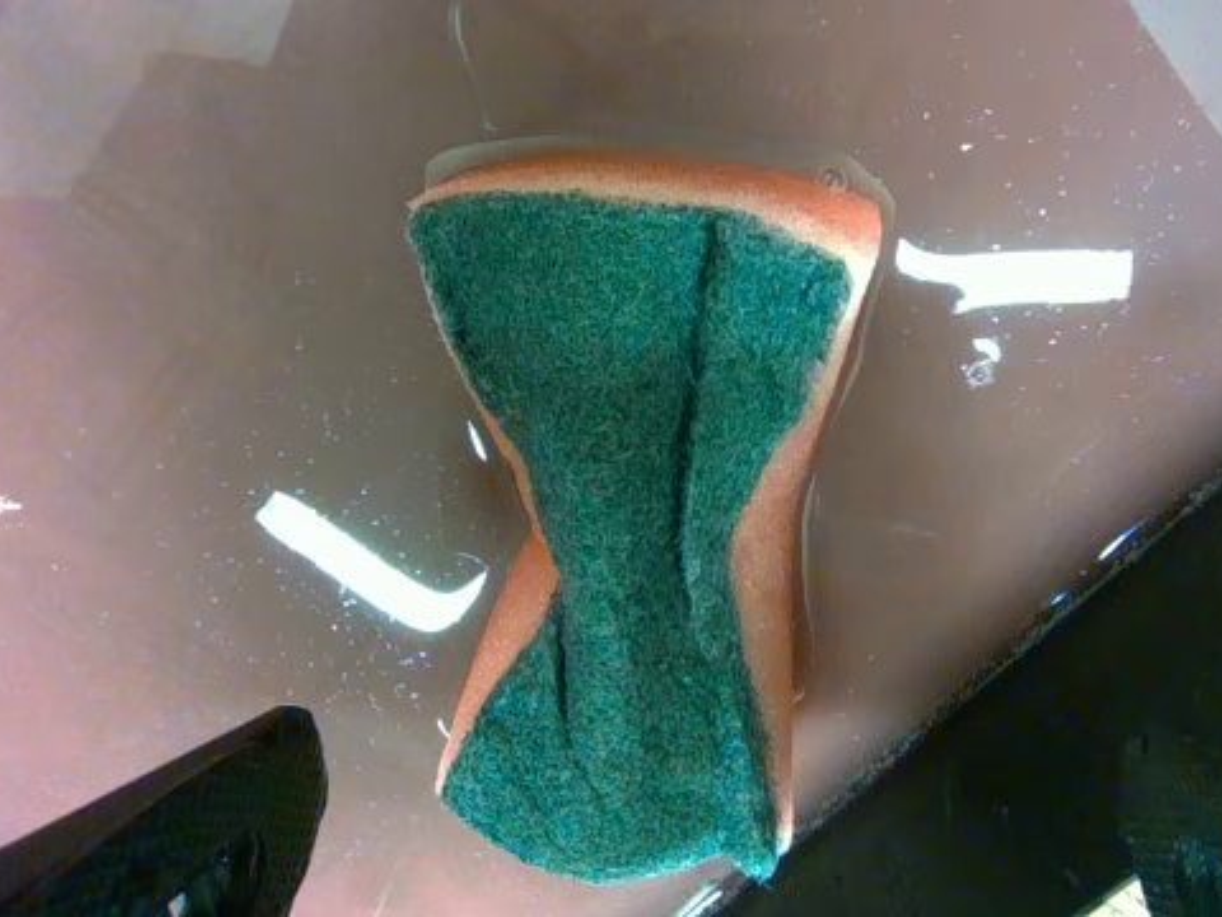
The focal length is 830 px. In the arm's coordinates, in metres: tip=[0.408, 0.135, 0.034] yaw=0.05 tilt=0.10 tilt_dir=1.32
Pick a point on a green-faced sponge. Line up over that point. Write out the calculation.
Green-faced sponge: at (635, 513)
Where the gripper would land: (717, 692)
Offset right in the image ≈ -0.010 m
Offset up in the image ≈ 0.026 m
Image right, in the arm's axes = (cos(yaw), sin(yaw)) = (cos(0.05), sin(0.05)) = (0.999, 0.050)
Image up, in the arm's axes = (-sin(yaw), cos(yaw)) = (-0.050, 0.999)
Move = offset right × image right + offset up × image up = -0.010 × (0.999, 0.050) + 0.026 × (-0.050, 0.999) = (-0.011, 0.025) m
Goal = tip + move = (0.408, 0.135) + (-0.011, 0.025) = (0.397, 0.160) m
Length of the move = √((-0.011)² + 0.025²) = 0.027 m
Already lined up (within 0.02 m)? 0.027 ≥ 0.02, so no
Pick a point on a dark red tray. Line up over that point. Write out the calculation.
Dark red tray: at (166, 383)
Where the gripper would land: (717, 692)
Offset right in the image ≈ -0.076 m
Offset up in the image ≈ 0.035 m
Image right, in the arm's axes = (cos(yaw), sin(yaw)) = (cos(0.05), sin(0.05)) = (0.999, 0.050)
Image up, in the arm's axes = (-sin(yaw), cos(yaw)) = (-0.050, 0.999)
Move = offset right × image right + offset up × image up = -0.076 × (0.999, 0.050) + 0.035 × (-0.050, 0.999) = (-0.078, 0.031) m
Goal = tip + move = (0.408, 0.135) + (-0.078, 0.031) = (0.330, 0.166) m
Length of the move = √((-0.078)² + 0.031²) = 0.084 m
Already lined up (within 0.02 m)? 0.084 ≥ 0.02, so no
